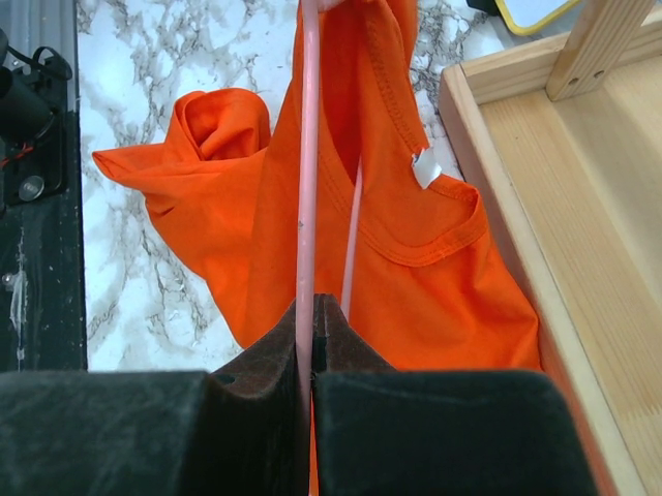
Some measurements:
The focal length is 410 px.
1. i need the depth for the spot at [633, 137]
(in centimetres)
approx. 35 centimetres
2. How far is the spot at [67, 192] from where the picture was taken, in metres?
approx. 0.44 metres
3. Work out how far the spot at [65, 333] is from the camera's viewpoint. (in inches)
approx. 15 inches
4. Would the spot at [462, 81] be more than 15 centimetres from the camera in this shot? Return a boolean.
true
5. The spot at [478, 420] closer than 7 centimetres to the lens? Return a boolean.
true
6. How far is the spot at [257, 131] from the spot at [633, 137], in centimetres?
approx. 33 centimetres
